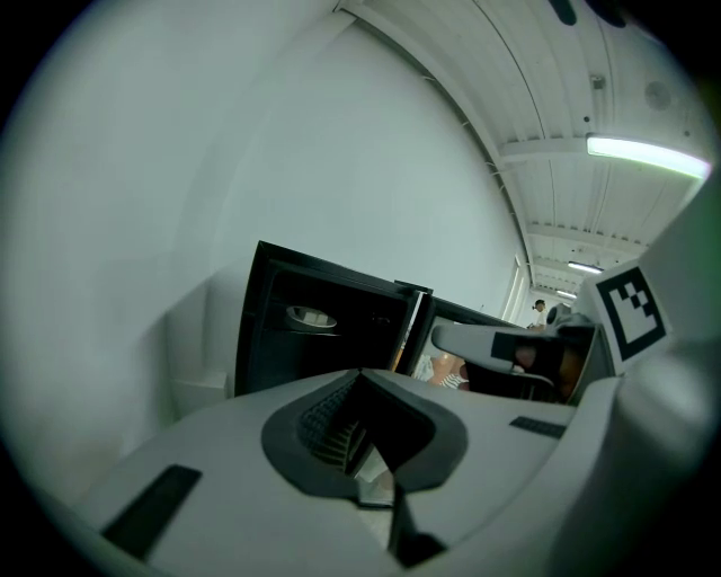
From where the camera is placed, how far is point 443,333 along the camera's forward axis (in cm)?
13.5

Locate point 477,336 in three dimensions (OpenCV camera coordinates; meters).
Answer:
(0.087, 0.036, 0.110)

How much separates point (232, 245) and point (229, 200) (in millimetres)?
165

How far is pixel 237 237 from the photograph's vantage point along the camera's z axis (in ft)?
1.73

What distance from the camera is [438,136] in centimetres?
92.0

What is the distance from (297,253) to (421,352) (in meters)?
0.35

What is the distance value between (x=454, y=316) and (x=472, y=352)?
310mm

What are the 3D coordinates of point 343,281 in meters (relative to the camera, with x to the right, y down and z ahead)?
(-0.030, -0.012, 0.288)

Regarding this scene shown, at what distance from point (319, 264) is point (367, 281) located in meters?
0.10

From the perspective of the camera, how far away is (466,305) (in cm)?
162.2

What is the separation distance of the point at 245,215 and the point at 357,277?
1.747 ft

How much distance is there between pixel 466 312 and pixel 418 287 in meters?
0.14

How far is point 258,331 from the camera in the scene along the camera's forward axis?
22.4cm

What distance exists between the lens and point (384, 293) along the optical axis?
344 millimetres

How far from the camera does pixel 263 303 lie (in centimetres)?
22.2

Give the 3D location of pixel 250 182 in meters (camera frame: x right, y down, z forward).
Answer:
(-0.404, -0.390, 0.501)

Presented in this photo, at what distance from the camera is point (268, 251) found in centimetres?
21.6

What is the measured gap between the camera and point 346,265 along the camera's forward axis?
2.620ft
